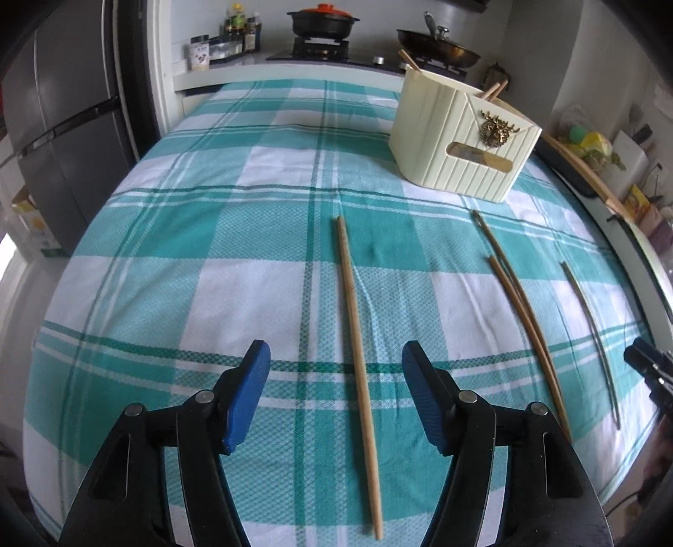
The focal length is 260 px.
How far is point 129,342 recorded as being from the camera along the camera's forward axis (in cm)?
13.3

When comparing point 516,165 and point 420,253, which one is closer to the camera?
point 420,253

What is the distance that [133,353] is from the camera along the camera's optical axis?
130 mm

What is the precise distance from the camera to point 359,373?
0.478 ft

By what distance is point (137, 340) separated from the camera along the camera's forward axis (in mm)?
136

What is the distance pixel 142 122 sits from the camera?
1.568ft

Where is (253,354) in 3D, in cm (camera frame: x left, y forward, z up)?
(3.4, 10.1, -3.1)

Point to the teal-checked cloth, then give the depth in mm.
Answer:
(168,261), 176 mm

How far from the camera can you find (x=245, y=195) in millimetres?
230

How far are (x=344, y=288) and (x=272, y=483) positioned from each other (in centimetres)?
13.4

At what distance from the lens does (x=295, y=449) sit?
11.6 cm

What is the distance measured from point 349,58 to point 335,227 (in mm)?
818

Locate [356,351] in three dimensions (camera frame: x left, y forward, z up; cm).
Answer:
(-1.3, 15.4, -4.4)

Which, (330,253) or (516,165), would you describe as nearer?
(330,253)

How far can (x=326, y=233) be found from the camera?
0.211m

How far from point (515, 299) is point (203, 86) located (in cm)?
80.2

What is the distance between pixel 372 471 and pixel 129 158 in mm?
935

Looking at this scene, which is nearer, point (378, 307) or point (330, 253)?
point (378, 307)
